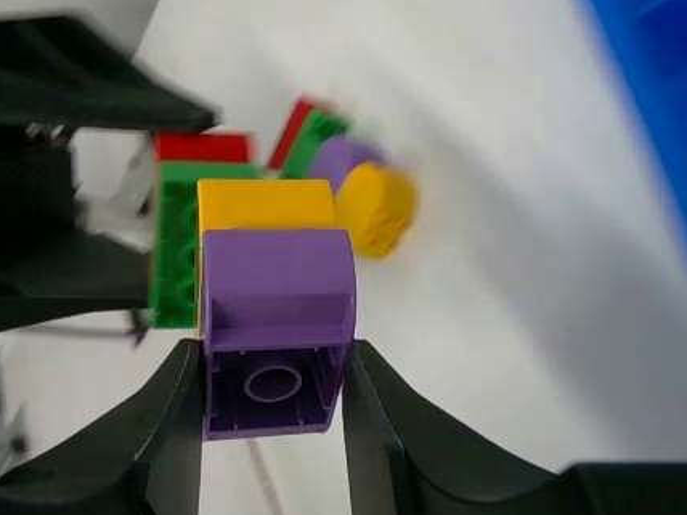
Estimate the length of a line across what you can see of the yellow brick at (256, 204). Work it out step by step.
Physical span ≈ 3.2 cm
Edge pixels: (199, 211), (333, 195)
Span in the image = √((333 - 199)² + (211 - 195)²) = 135 px
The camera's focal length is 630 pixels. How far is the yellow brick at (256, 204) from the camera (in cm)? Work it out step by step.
Distance from the camera = focal length · physical span / span in the image = 630 · 3.2 / 135 = 14.9 cm
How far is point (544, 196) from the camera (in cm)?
32.9
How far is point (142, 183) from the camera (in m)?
0.705
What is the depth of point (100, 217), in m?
0.652
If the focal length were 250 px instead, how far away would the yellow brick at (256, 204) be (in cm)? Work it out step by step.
Distance from the camera = focal length · physical span / span in the image = 250 · 3.2 / 135 = 5.9 cm
